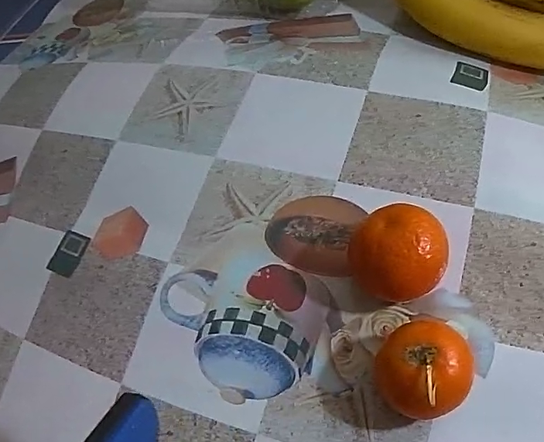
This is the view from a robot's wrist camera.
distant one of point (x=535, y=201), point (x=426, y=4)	Point (x=426, y=4).
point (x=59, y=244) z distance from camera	245 millimetres.
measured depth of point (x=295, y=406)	182 millimetres.
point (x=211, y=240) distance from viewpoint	228 millimetres.
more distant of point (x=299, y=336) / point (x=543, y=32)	Point (x=543, y=32).
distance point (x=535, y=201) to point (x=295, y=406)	147 millimetres.
